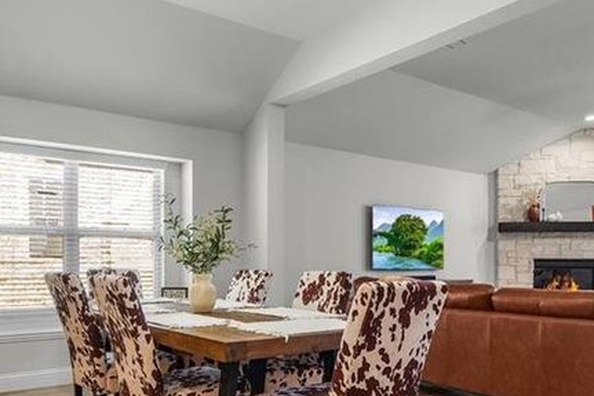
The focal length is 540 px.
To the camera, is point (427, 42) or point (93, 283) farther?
point (427, 42)

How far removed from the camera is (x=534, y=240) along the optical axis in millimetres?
7716

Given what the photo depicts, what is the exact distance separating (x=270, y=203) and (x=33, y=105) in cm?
210

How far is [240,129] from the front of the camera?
5.31 metres

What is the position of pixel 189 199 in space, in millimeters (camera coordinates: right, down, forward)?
(-1011, 29, 5001)

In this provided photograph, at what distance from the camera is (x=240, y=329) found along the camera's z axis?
7.27ft

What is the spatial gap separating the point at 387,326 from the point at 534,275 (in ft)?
21.7

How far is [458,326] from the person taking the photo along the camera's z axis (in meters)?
3.75

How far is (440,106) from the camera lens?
6164 millimetres

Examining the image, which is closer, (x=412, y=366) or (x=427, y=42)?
(x=412, y=366)

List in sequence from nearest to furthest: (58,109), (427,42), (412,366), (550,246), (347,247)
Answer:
1. (412,366)
2. (427,42)
3. (58,109)
4. (347,247)
5. (550,246)

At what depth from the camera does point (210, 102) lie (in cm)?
482

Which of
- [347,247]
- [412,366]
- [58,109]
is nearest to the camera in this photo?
[412,366]

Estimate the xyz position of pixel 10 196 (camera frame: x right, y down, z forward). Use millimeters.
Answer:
(-2313, -6, 4206)

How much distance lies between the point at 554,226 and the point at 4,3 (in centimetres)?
680

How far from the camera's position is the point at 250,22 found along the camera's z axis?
415cm

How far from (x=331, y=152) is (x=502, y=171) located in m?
3.02

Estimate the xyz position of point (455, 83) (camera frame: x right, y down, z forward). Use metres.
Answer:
(1.57, -1.11, 5.85)

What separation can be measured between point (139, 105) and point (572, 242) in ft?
19.6

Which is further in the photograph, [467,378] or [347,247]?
[347,247]

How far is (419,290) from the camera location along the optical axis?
5.99ft

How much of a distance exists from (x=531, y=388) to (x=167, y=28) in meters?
3.40

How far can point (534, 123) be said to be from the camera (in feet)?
23.6
